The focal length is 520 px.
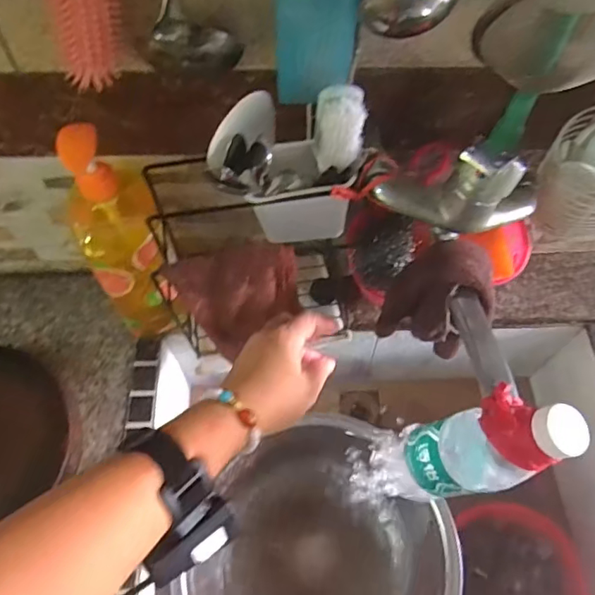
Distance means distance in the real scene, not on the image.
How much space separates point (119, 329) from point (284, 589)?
438mm

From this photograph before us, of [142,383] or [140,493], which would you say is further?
[142,383]

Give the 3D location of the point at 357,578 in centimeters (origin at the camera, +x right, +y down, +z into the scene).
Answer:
(8.5, 39.9, 73.9)

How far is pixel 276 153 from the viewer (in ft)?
1.54

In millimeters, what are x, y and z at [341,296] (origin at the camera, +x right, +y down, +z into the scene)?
(64, -2, 760)

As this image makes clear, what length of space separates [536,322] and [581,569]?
354 mm

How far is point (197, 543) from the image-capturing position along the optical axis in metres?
0.36

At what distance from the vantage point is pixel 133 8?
0.42 meters

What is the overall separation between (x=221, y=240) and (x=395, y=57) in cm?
30.6

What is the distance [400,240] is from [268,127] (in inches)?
8.33

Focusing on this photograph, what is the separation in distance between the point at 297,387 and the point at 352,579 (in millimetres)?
475

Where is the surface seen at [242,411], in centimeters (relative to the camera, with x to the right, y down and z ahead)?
(-3.9, 8.1, 37.1)

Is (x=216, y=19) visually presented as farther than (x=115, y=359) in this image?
No

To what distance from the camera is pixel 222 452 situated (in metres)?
0.36

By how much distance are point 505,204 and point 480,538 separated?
1.742 feet

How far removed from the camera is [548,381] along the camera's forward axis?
84.1cm

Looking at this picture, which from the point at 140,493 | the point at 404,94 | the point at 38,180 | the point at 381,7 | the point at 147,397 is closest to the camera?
the point at 140,493

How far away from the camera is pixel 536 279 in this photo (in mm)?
741

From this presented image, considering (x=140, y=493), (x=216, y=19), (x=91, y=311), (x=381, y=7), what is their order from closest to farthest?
(x=140, y=493) < (x=381, y=7) < (x=216, y=19) < (x=91, y=311)

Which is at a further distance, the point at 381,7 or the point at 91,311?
the point at 91,311

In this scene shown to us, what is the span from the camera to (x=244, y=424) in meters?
0.37

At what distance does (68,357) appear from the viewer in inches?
27.05

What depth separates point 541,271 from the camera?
2.451 feet
